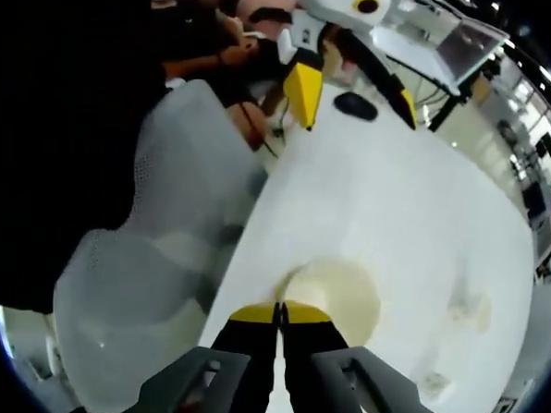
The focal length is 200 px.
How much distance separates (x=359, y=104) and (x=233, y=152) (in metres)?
0.295

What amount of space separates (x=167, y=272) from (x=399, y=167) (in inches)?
16.73

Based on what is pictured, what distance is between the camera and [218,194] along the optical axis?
10.00 inches

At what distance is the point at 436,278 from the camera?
0.779 ft

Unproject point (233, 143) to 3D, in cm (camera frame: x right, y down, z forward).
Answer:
(-5.5, -8.2, 24.3)

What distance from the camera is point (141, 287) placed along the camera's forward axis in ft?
0.619

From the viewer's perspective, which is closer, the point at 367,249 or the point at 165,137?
the point at 165,137

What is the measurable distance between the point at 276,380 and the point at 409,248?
0.923 feet

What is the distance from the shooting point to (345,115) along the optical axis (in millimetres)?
365

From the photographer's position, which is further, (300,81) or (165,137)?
(165,137)

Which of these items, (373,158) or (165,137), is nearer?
(165,137)

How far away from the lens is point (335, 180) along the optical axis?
0.986ft

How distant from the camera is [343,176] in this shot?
304 millimetres

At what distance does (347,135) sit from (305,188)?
15.1 centimetres

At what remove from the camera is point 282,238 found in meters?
0.263

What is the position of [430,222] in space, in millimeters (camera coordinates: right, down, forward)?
(283, 25, 277)

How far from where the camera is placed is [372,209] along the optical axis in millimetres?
283

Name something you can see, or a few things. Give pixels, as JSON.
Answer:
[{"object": "top cup", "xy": [337, 296]}, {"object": "white mesh chair", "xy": [148, 259]}]
